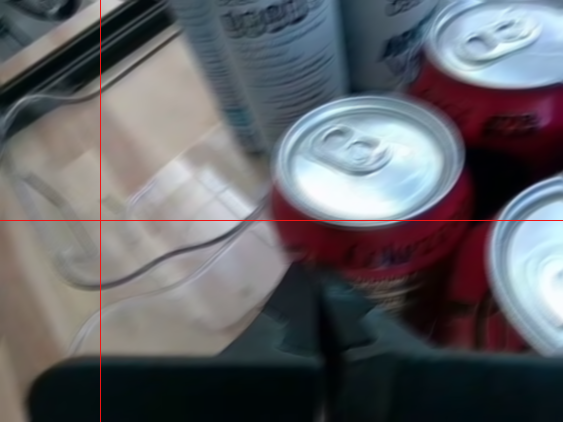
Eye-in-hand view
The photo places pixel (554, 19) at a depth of 13.1 cm.
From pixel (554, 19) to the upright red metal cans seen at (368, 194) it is 9.2 cm.
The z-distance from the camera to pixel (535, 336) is 8.3 cm.
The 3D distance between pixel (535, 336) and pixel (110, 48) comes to 48.4 cm.
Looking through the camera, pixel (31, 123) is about 41.3 cm away.
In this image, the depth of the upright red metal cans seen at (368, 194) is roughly 11.1 cm.
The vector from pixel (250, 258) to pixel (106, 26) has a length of 39.2 cm.
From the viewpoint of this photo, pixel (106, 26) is 46.6 cm away.
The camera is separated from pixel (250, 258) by 25.5 cm.
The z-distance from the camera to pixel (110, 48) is 43.5 cm.
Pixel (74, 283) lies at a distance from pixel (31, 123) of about 23.6 cm.
